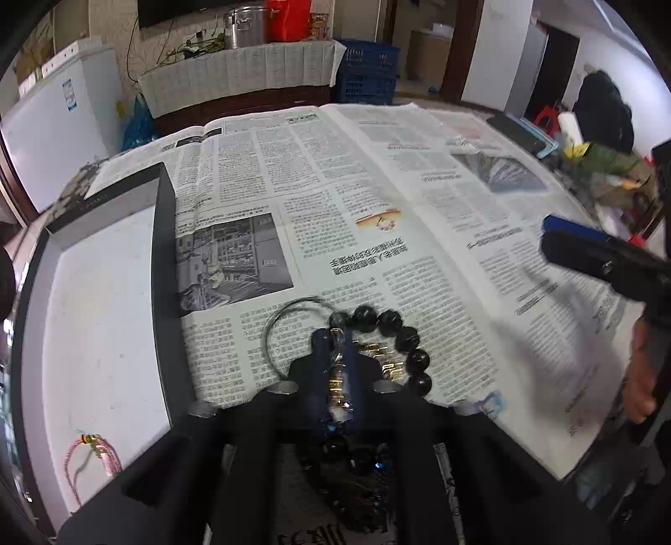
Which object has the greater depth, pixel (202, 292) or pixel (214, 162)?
I think pixel (214, 162).
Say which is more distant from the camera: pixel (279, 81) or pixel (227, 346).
That's pixel (279, 81).
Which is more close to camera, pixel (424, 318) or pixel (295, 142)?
Pixel (424, 318), by the look of it.
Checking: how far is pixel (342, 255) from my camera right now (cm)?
Approximately 18.1 cm.
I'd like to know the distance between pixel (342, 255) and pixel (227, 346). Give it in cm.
approx 9.8 cm
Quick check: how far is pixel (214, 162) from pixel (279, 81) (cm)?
They're about 138.8 cm apart.
